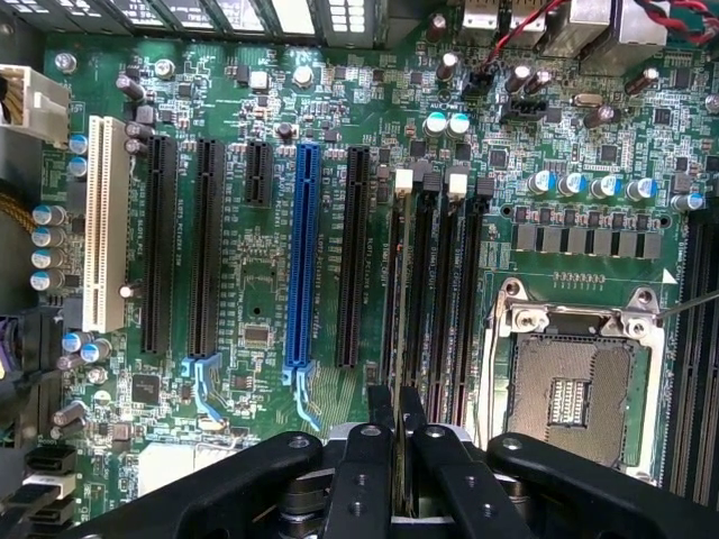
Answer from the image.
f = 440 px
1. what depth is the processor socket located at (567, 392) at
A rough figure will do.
0.19 metres
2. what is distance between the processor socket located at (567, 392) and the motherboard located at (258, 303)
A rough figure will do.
0.14 metres
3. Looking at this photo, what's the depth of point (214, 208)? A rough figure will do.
0.18 metres
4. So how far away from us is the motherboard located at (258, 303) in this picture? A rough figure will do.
0.19 metres
